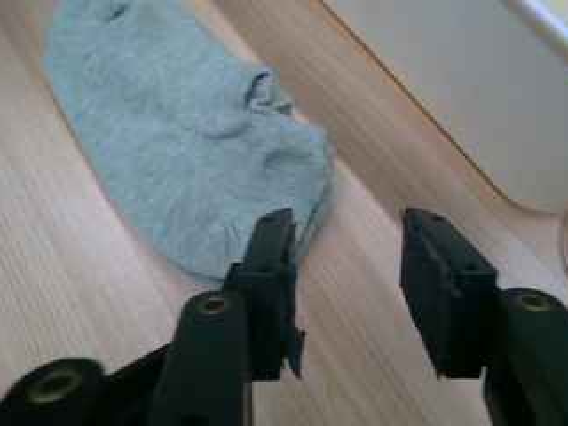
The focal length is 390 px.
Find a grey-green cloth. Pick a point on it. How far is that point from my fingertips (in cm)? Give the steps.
Where the fingertips would meet: pixel (345, 235), depth ≈ 11.2 cm
Grey-green cloth: pixel (205, 158), depth ≈ 16.0 cm
Ahead = object depth − fingertip depth = 16.0 − 11.2 = 4.8 cm
Right of the fingertips ≈ -5.5 cm
Down from the fingertips ≈ -2.9 cm
Distance = √(ahead² + right² + down²) = √(4.8² + (-5.5)² + (-2.9)²) = 7.9 cm
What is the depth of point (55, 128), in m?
0.173
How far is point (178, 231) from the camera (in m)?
0.153
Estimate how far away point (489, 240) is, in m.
0.159
